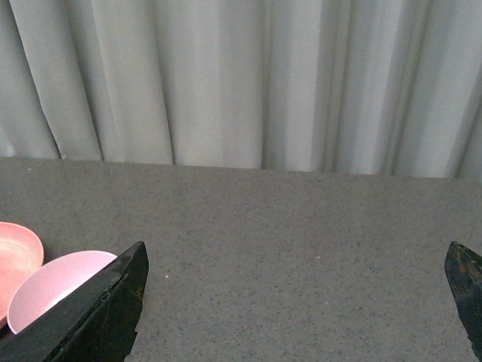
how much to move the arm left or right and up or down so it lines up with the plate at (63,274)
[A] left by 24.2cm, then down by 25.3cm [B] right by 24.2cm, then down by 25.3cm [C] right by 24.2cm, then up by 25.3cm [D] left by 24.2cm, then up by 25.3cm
A

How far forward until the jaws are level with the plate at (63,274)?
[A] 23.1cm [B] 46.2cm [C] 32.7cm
A

